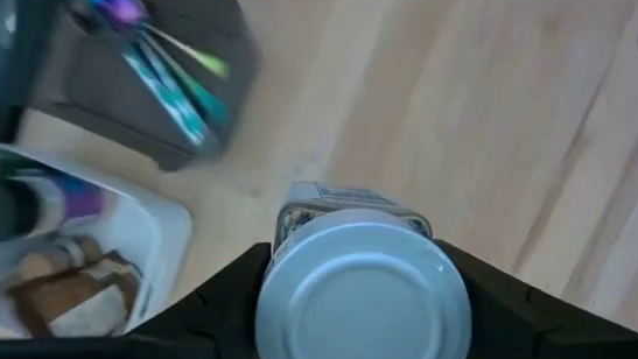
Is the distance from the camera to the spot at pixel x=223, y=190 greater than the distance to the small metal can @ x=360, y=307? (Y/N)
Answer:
Y
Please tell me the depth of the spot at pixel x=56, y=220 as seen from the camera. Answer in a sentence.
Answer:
From the viewpoint of this photo, the spot at pixel x=56, y=220 is 31.3 centimetres away.
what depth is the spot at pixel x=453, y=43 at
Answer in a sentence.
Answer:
Relative to the camera, the spot at pixel x=453, y=43 sits at a depth of 32.3 centimetres.
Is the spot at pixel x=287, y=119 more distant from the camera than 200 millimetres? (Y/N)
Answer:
Y
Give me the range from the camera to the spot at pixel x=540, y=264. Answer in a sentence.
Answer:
Relative to the camera, the spot at pixel x=540, y=264 sits at a depth of 33.1 centimetres.
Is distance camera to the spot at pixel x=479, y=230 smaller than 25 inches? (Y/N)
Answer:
Y
